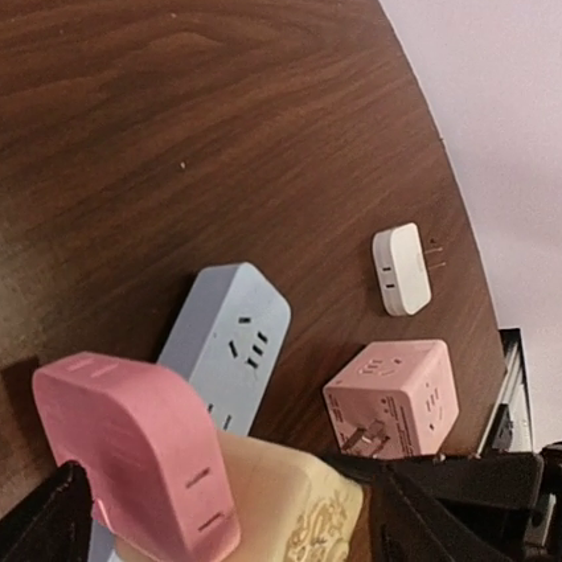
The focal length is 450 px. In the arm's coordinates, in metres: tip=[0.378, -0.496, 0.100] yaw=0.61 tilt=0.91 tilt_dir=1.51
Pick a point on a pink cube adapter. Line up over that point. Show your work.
Pink cube adapter: pixel (124, 417)
Spot straight below the gripper: (230, 488)
Error right in the picture ≈ -0.026 m
Error up in the picture ≈ 0.018 m
Picture right, in the arm's axes = (cos(yaw), sin(yaw)) = (cos(0.61), sin(0.61)) = (0.820, 0.573)
Picture up, in the arm's axes = (-sin(yaw), cos(yaw)) = (-0.573, 0.820)
Move = error right × picture right + error up × picture up = -0.026 × (0.820, 0.573) + 0.018 × (-0.573, 0.820) = (-0.032, 0.000) m
Goal = tip + move = (0.378, -0.496) + (-0.032, 0.000) = (0.346, -0.496) m
Length of the move = √((-0.032)² + 0.000²) = 0.032 m
Lined up already (within 0.02 m)? 0.032 ≥ 0.02, so no
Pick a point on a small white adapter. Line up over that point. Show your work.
Small white adapter: pixel (397, 247)
Spot straight below the gripper: (230, 488)
Error right in the picture ≈ 0.215 m
Error up in the picture ≈ 0.110 m
Picture right, in the arm's axes = (cos(yaw), sin(yaw)) = (cos(0.61), sin(0.61)) = (0.820, 0.573)
Picture up, in the arm's axes = (-sin(yaw), cos(yaw)) = (-0.573, 0.820)
Move = error right × picture right + error up × picture up = 0.215 × (0.820, 0.573) + 0.110 × (-0.573, 0.820) = (0.113, 0.213) m
Goal = tip + move = (0.378, -0.496) + (0.113, 0.213) = (0.491, -0.283) m
Length of the move = √(0.113² + 0.213²) = 0.241 m
Lined up already (within 0.02 m)? 0.241 ≥ 0.02, so no
